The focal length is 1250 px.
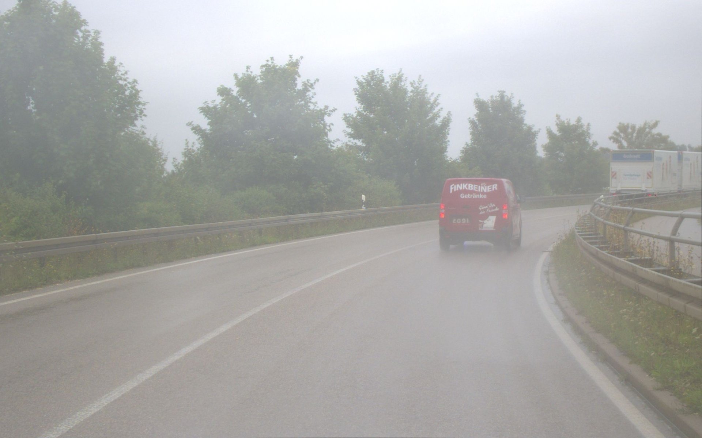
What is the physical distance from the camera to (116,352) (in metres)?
12.1

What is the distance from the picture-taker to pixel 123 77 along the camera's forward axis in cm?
3203

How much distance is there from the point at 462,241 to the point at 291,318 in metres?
16.9

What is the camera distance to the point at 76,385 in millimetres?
9822

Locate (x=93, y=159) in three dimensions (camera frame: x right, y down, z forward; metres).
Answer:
(-6.34, -1.36, 31.07)

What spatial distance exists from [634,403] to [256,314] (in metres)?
7.08

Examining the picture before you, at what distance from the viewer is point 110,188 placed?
3100 cm

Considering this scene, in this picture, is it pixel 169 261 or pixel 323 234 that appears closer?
pixel 169 261

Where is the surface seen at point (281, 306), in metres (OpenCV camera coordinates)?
(-0.90, 1.23, 16.88)

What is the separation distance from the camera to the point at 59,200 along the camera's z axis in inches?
1172

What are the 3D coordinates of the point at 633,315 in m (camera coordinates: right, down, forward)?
(3.08, 1.09, 13.59)

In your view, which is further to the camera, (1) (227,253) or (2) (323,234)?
(2) (323,234)

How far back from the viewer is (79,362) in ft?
36.8

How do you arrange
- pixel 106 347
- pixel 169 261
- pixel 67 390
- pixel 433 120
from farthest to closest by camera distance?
pixel 433 120 → pixel 169 261 → pixel 106 347 → pixel 67 390

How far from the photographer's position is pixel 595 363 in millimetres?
11660

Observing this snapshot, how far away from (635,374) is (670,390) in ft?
4.17

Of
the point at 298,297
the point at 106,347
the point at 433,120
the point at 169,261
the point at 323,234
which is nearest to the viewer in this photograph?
the point at 106,347

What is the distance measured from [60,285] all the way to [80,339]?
773cm

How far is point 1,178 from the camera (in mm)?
30822

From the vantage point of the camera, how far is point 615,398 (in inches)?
370

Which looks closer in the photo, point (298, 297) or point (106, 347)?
point (106, 347)

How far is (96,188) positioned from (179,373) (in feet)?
70.4

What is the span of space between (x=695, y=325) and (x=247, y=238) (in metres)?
24.4
